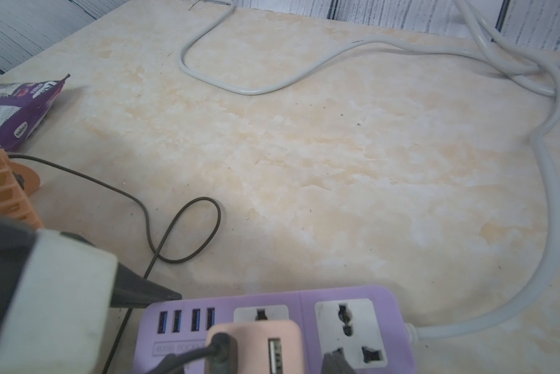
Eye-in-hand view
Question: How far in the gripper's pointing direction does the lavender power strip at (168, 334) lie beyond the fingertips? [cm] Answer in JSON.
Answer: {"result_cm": 3.2}

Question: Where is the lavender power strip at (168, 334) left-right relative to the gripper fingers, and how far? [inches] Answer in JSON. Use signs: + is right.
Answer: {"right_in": -2.0}

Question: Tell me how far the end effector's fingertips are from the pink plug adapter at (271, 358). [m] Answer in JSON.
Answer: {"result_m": 0.007}

